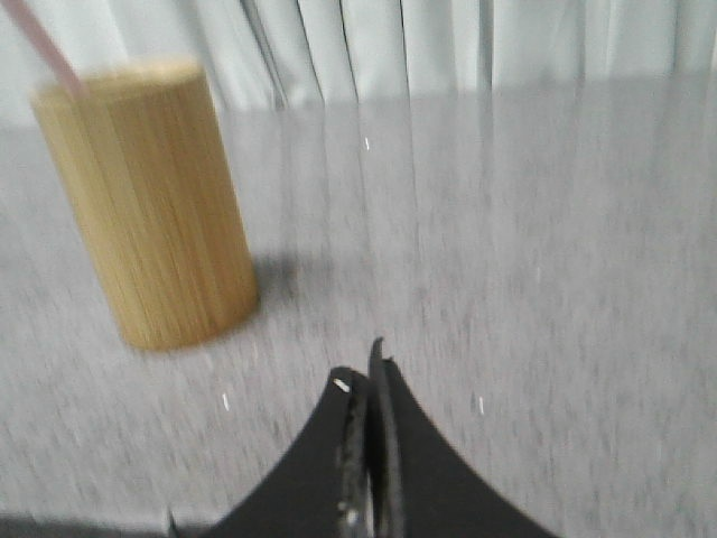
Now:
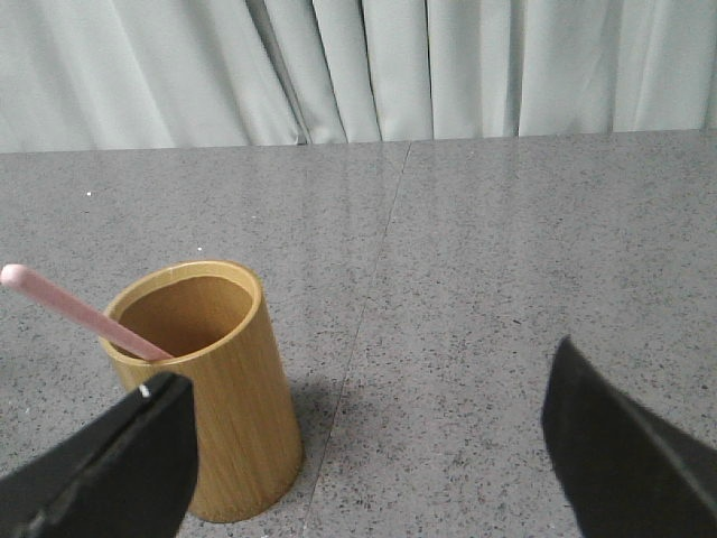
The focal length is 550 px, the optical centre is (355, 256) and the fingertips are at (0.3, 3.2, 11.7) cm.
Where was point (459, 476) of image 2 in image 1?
[423, 301]
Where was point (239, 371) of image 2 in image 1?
[176, 133]
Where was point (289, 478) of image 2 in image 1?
[241, 310]
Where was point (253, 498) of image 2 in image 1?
[199, 318]
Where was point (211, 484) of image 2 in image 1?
[149, 287]
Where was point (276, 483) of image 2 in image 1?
[225, 307]
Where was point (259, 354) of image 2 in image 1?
[201, 129]
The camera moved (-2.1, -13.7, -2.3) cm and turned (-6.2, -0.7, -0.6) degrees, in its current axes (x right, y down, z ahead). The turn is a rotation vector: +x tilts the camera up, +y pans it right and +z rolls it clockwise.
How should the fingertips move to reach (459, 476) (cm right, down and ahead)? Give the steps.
Match in image 1: (423, 301)
Lens distortion: small
With the camera's turn undone = (423, 301) rotated by (6.2, 0.7, 0.6) degrees = (429, 242)
Parallax in y = 242 - 476 = -234 px
Pixels from centre = 242 - 256 = -14 px
Depth = (focal length * move down - pixels from centre * move ahead) / parallax = (550 * (-13.7) - (-14) * (-2.3)) / (-234) = (-7535 - 32.2) / (-234) = -7567.2 / (-234) = 32.3 cm
Right of the camera = (x - centre x) * depth / focal length = (459 - 355) * 32.3 / 550 = 6.1 cm
Down from the camera = (y - centre y) * depth / focal length = (476 - 256) * 32.3 / 550 = 12.9 cm
Offset = (right, down, depth) - fingertips = (6.1, 12.9, 32.3) - (0.3, 3.2, 11.7) = (5.8, 9.7, 20.6) cm
Between the fingers? no
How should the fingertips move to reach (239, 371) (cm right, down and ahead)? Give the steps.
Match in image 1: (176, 133)
Lens distortion: small
With the camera's turn undone = (176, 133) rotated by (6.2, 0.7, 0.6) degrees = (180, 67)
Parallax in y = 67 - 371 = -304 px
Pixels from centre = 67 - 256 = -189 px
Depth = (focal length * move down - pixels from centre * move ahead) / parallax = (550 * (-13.7) - (-189) * (-2.3)) / (-304) = (-7535 - 434.7) / (-304) = -7969.7 / (-304) = 26.2 cm
Right of the camera = (x - centre x) * depth / focal length = (239 - 355) * 26.2 / 550 = -5.5 cm
Down from the camera = (y - centre y) * depth / focal length = (371 - 256) * 26.2 / 550 = 5.5 cm
Offset = (right, down, depth) - fingertips = (-5.5, 5.5, 26.2) - (0.3, 3.2, 11.7) = (-5.8, 2.3, 14.5) cm
Between the fingers? no
